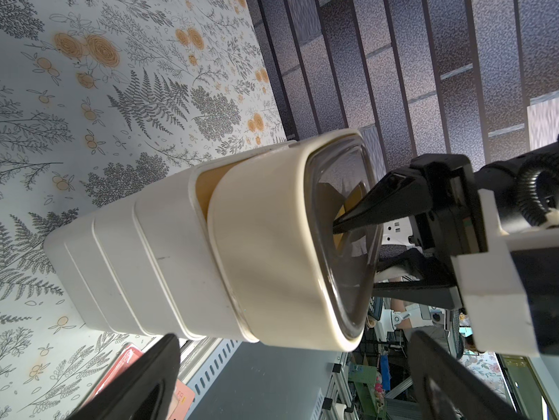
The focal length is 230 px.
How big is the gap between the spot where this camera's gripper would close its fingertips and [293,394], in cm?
61.4

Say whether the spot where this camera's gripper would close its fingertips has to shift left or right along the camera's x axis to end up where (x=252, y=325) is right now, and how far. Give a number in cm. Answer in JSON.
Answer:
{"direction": "left", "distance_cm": 2.2}

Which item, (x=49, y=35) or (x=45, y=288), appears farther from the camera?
(x=49, y=35)

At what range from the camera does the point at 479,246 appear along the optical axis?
139 mm

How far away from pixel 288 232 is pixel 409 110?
71.5 cm

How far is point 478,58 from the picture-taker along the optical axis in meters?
0.557

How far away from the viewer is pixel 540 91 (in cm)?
52.3

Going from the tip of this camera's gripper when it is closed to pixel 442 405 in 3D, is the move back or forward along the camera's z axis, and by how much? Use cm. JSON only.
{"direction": "back", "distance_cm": 1.8}

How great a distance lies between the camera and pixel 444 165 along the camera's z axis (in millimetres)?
152

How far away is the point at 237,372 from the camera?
45.1 cm

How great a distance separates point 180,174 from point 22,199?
22.5cm

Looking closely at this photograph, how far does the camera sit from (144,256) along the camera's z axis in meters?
0.175

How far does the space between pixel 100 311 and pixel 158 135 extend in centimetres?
25.7

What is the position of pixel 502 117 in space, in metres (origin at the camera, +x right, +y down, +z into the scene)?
(0.568, -0.221, 0.566)

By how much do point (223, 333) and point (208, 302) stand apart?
0.025 metres

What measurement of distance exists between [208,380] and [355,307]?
367 mm

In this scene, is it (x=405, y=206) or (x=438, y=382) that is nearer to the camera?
(x=438, y=382)

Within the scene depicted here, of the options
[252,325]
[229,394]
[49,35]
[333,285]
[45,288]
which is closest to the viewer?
[333,285]

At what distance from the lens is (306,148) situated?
0.398ft

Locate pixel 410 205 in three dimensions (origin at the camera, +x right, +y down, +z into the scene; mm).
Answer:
(86, -3, 150)

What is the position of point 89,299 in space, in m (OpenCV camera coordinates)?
(-0.190, 0.084, 0.248)

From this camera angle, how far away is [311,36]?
2.359 ft

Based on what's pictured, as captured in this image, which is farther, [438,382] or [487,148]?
[487,148]

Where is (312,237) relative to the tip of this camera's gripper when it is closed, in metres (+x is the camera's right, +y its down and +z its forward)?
(0.011, -0.038, 0.015)

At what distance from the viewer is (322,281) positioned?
0.371 feet

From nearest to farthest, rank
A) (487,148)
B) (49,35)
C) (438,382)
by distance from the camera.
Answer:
(438,382) < (49,35) < (487,148)

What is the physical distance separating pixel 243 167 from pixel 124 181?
0.285 m
